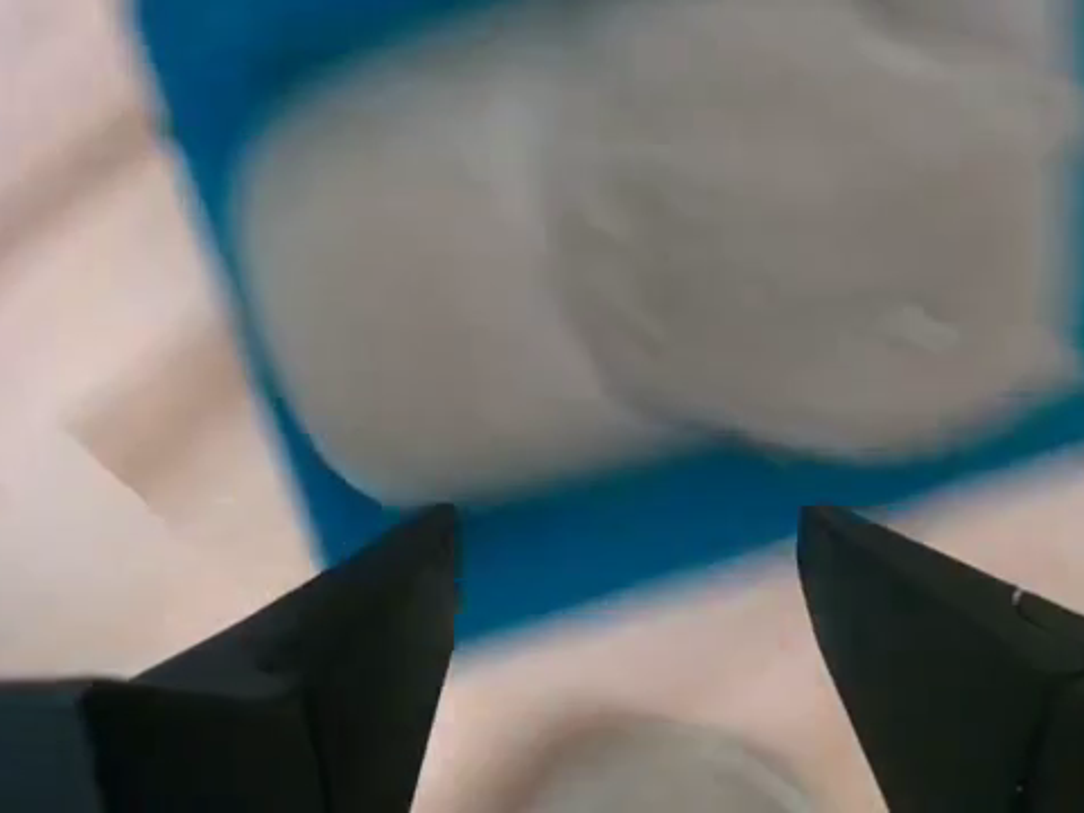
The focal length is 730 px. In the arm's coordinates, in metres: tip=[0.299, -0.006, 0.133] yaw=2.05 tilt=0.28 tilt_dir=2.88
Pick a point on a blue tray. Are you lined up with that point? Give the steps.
Blue tray: pixel (294, 37)
Going straight down, the gripper lands at: (517, 409)
Offset right in the image ≈ -0.065 m
Offset up in the image ≈ 0.113 m
Image right, in the arm's axes = (cos(yaw), sin(yaw)) = (cos(2.05), sin(2.05)) = (-0.461, 0.887)
Image up, in the arm's axes = (-sin(yaw), cos(yaw)) = (-0.887, -0.461)
Move = offset right * image right + offset up * image up = -0.065 * (-0.461, 0.887) + 0.113 * (-0.887, -0.461) = (-0.070, -0.110) m
Goal = tip + move = (0.299, -0.006) + (-0.070, -0.110) = (0.229, -0.116) m
Distance to move = sqrt((-0.070)^2 + (-0.110)^2) = 0.130 m
Lined up (within 0.02 m)? 0.130 >= 0.02, so no
